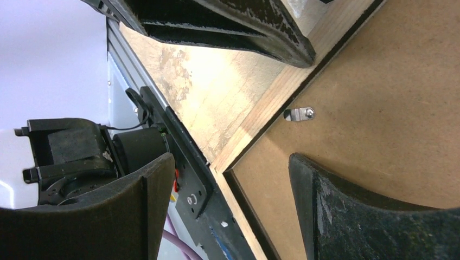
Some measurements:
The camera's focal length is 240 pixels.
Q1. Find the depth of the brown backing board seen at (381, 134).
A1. 112 mm

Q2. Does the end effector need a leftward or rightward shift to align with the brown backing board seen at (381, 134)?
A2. Right

